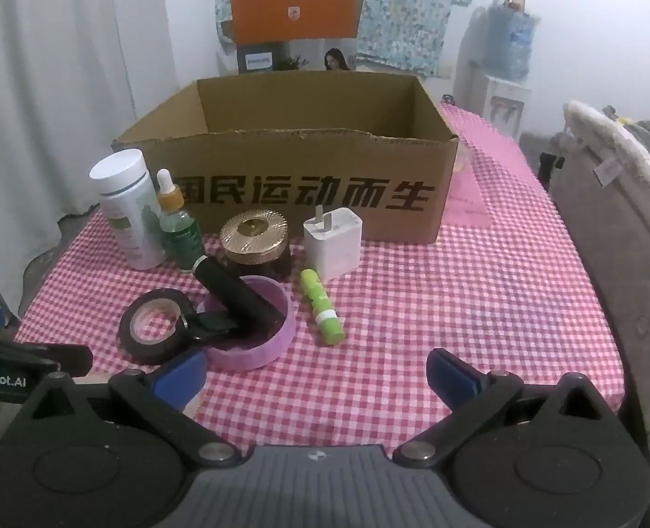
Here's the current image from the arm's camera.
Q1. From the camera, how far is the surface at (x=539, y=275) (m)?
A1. Close to 0.286 meters.

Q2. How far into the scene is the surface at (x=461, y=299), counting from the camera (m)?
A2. The camera is 0.266 meters from the surface at (x=461, y=299).

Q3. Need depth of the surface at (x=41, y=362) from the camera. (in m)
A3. Roughly 0.114 meters.

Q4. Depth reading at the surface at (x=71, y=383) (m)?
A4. Maybe 0.066 meters.

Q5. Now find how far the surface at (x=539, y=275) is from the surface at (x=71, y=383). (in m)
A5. It's about 0.348 meters.

